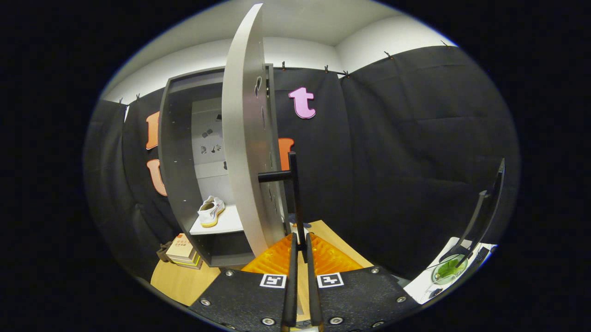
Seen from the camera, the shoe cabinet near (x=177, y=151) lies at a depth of 40.6 cm.
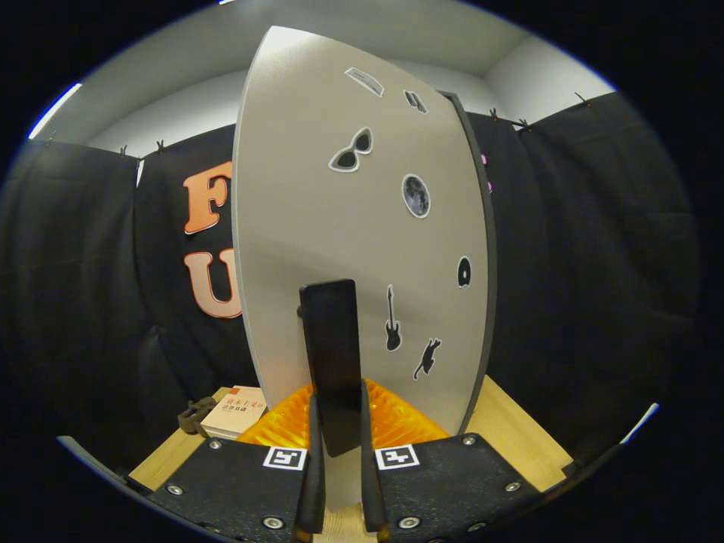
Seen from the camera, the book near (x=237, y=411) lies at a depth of 51.5 cm.
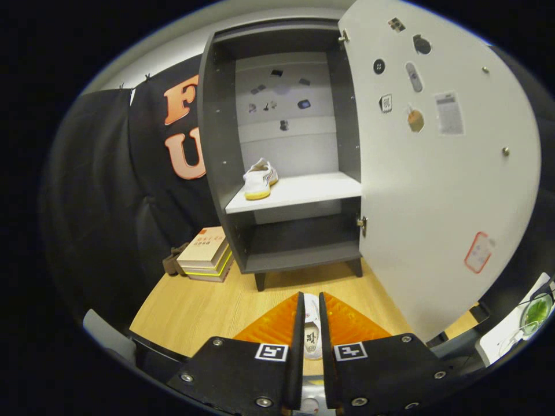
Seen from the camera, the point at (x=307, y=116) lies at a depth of 59.2 cm.
